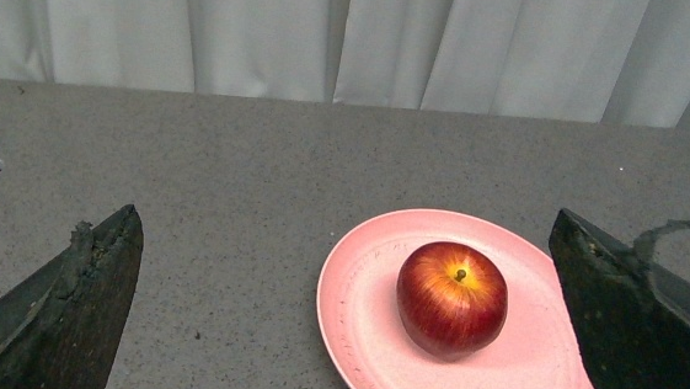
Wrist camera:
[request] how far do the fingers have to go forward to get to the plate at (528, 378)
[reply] Close to 147 millimeters.
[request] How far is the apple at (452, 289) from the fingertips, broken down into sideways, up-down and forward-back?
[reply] Move 101 millimeters right, 204 millimeters down and 168 millimeters forward.
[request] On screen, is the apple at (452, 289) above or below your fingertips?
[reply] In the image, the apple at (452, 289) is below the fingertips.
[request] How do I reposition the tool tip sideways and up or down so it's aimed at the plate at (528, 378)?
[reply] Adjust 165 millimeters right and 277 millimeters down.
